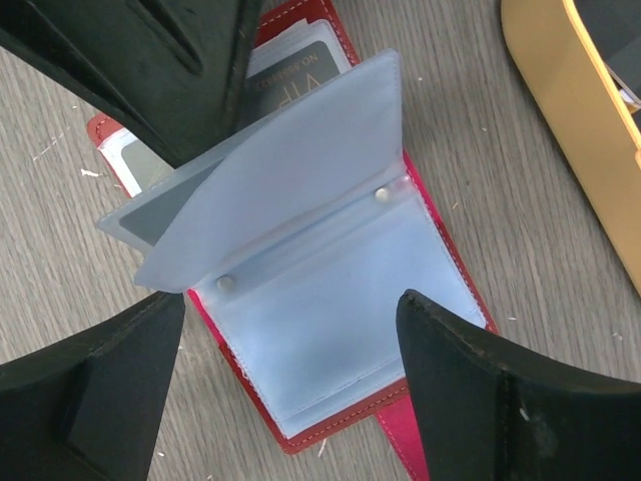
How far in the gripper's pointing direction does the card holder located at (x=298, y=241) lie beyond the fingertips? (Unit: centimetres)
about 3 centimeters
